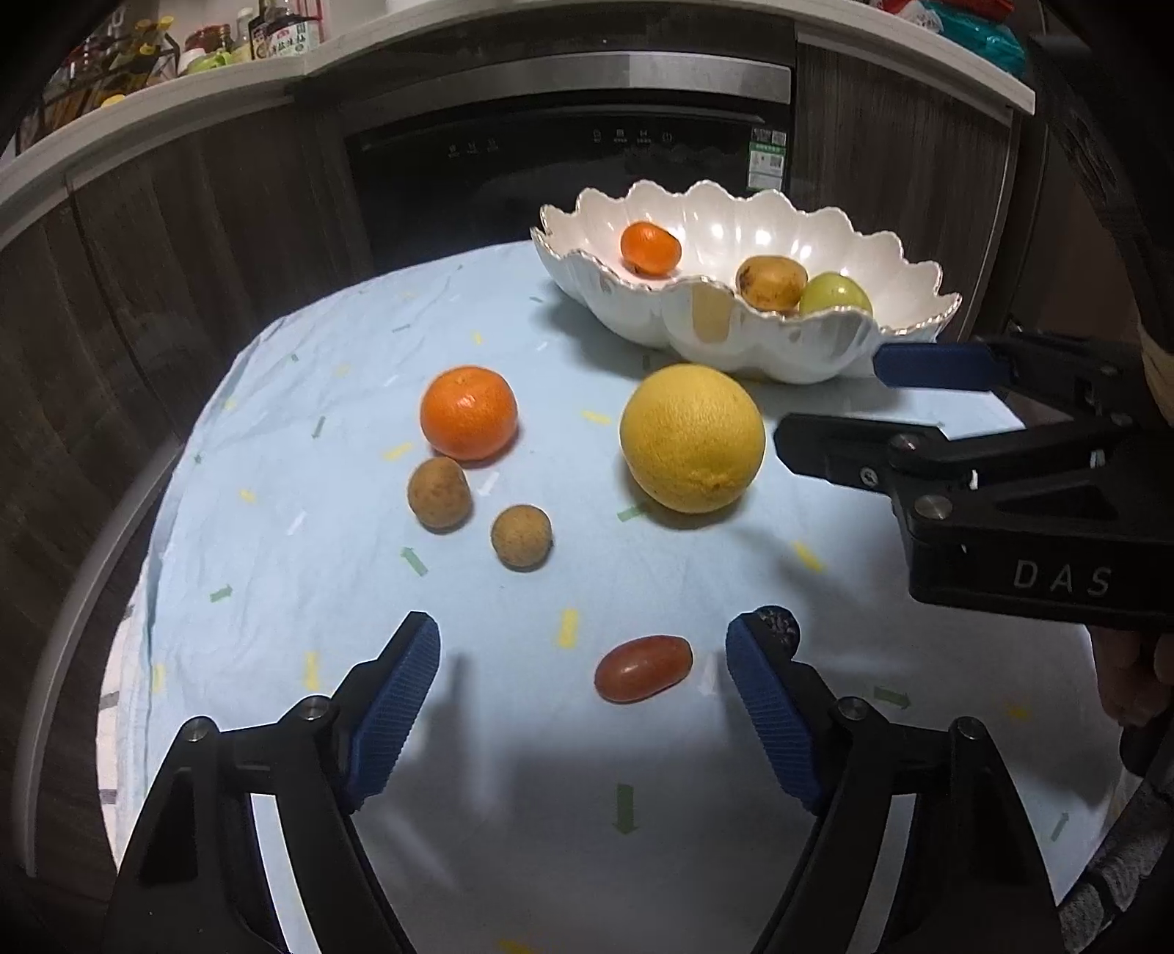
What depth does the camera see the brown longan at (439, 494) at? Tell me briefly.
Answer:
The brown longan at (439, 494) sits 0.17 m from the camera.
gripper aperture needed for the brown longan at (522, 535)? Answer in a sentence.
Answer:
The estimated width of the brown longan at (522, 535) is 0.02 m.
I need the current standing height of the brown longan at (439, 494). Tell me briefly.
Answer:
The brown longan at (439, 494) stands 0.02 m high.
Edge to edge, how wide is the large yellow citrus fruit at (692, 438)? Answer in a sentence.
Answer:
The width across the large yellow citrus fruit at (692, 438) works out to 0.05 m.
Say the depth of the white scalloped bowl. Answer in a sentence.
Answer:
By my estimate, the white scalloped bowl is 0.17 m from the camera.
